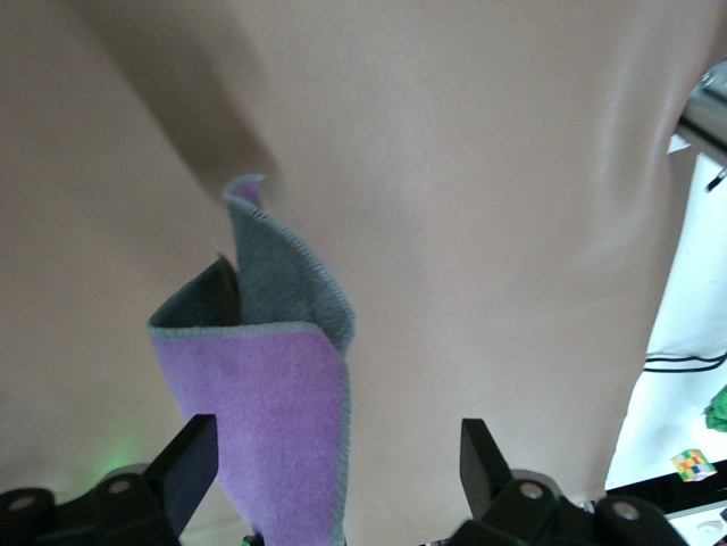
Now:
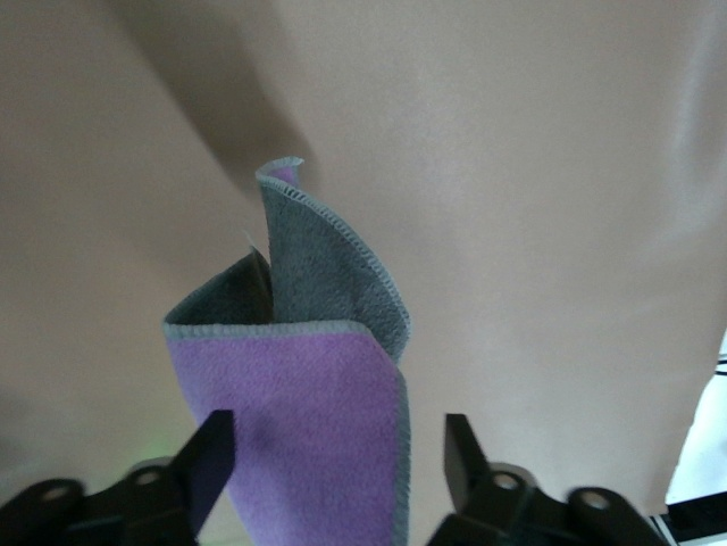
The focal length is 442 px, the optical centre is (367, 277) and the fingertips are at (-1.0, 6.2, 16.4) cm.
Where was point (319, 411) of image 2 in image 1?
[280, 394]
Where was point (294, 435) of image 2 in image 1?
[261, 413]
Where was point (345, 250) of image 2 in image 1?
[301, 264]
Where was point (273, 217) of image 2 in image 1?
[239, 233]
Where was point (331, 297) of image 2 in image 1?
[289, 302]
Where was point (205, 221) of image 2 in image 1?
[181, 226]
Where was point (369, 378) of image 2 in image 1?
[319, 367]
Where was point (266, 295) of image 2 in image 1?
[232, 295]
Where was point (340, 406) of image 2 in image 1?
[296, 390]
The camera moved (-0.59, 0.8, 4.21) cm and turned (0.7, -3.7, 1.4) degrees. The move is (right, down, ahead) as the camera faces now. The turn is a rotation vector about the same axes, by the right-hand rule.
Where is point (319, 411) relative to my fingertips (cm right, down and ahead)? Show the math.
In image 1: (280, 394)
Lens distortion: small
With the camera's turn undone = (280, 394) rotated by (-0.7, 3.7, -1.4) degrees = (312, 400)
Parallax in y = 400 - 411 = -11 px
Pixels from centre = 400 - 277 = 123 px
Depth = (focal length * move down - pixels from centre * move ahead) / parallax = (442 * 0.8 - 123 * 4.21) / (-11) = (353.6 - 517.83) / (-11) = -164.23 / (-11) = 14.9 cm
Right of the camera = (x - centre x) * depth / focal length = (319 - 367) * 14.9 / 442 = -1.6 cm
Down from the camera = (y - centre y) * depth / focal length = (411 - 277) * 14.9 / 442 = 4.5 cm
From the fingertips = (right, down, depth) - fingertips = (-1.6, 4.5, 14.9) - (-1.0, 6.2, 16.4) = (-0.6, -1.7, -1.5) cm
Would closing now pinch that exact spot? no
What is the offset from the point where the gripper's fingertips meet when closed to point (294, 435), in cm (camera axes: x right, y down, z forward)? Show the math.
In image 1: (261, 413)
Lens distortion: small
With the camera's turn undone = (261, 413) rotated by (-0.7, 3.7, -1.4) degrees = (294, 419)
Parallax in y = 419 - 435 = -16 px
Pixels from centre = 419 - 277 = 142 px
Depth = (focal length * move down - pixels from centre * move ahead) / parallax = (442 * 0.8 - 142 * 4.21) / (-16) = (353.6 - 597.82) / (-16) = -244.22 / (-16) = 15.3 cm
Right of the camera = (x - centre x) * depth / focal length = (294 - 367) * 15.3 / 442 = -2.5 cm
Down from the camera = (y - centre y) * depth / focal length = (435 - 277) * 15.3 / 442 = 5.5 cm
From the fingertips = (right, down, depth) - fingertips = (-2.5, 5.5, 15.3) - (-1.0, 6.2, 16.4) = (-1.5, -0.7, -1.1) cm
Would closing now pinch that exact spot? yes
